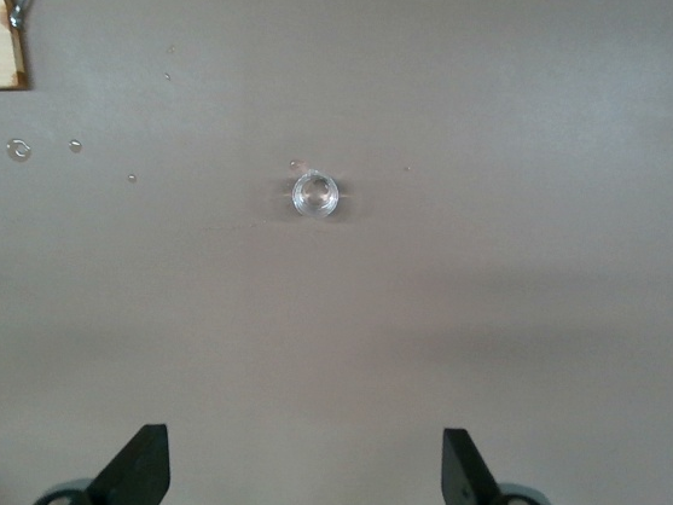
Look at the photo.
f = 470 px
What is the distance between the surface at column 162, row 64 and the surface at column 508, row 384, measured point to point in cm? Leave out the unit.
Answer:
57.6
What is the direct line distance between the surface at column 344, row 430 and the surface at column 259, row 30 in cm? Leave out the unit.
Answer:
50.2
Range to the surface at column 481, row 168 in cm? Leave out the unit.
Answer:
55.7
